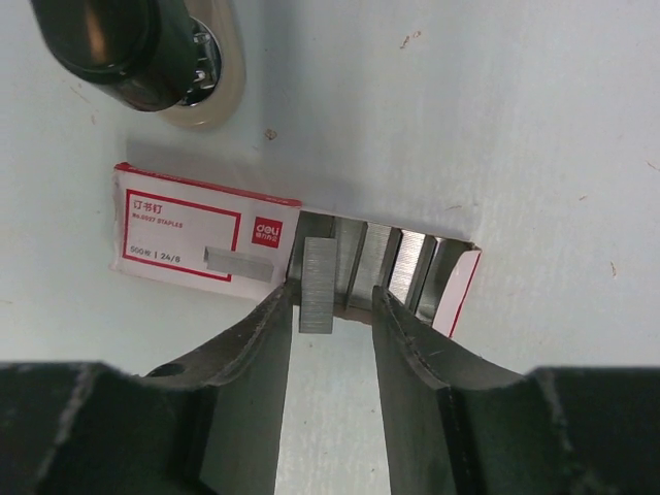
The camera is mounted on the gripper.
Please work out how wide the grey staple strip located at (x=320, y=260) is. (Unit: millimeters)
12 mm.

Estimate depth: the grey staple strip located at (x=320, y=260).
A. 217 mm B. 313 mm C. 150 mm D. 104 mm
C

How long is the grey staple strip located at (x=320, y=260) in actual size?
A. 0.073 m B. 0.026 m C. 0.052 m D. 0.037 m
D

